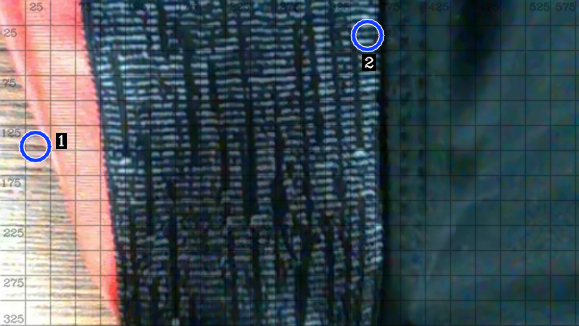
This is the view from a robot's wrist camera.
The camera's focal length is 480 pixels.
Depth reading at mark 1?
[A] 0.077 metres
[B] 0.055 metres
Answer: A
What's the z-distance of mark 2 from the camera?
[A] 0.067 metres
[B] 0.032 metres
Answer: A
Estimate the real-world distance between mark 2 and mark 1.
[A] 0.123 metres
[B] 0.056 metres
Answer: B
